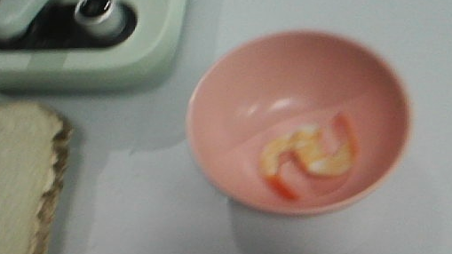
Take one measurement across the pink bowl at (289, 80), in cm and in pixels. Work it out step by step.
Real size ~ 13.1 cm
Edges: (187, 122), (408, 122)
Size in pixels = 408 - 187 = 221 px
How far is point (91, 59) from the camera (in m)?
0.327
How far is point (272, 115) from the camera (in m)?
0.324
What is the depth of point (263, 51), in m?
0.301
